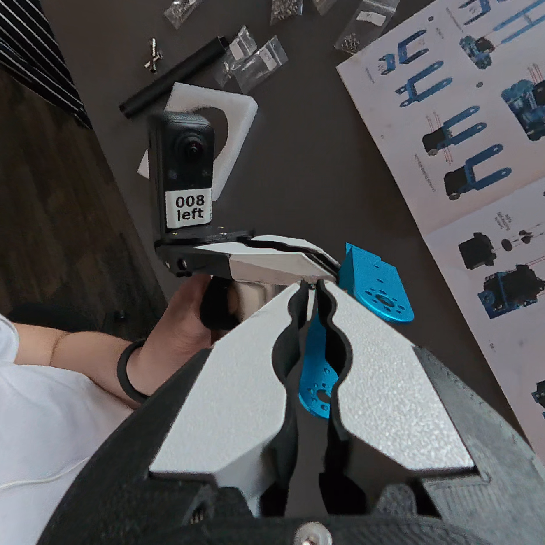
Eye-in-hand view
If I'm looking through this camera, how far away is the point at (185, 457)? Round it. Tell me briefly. I'd estimate 7 centimeters.
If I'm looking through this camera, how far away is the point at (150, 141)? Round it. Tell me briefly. I'd estimate 26 centimeters.
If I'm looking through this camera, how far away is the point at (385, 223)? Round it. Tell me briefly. I'd estimate 30 centimeters.
